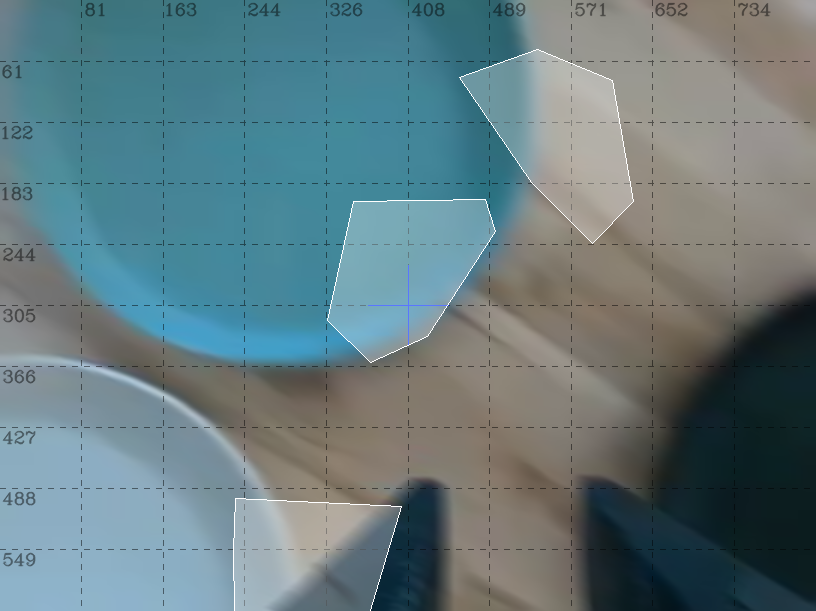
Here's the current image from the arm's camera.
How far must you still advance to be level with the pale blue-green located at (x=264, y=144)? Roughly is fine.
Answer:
20 cm.
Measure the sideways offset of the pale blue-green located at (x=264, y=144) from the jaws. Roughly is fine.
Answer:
Left by 8 cm.
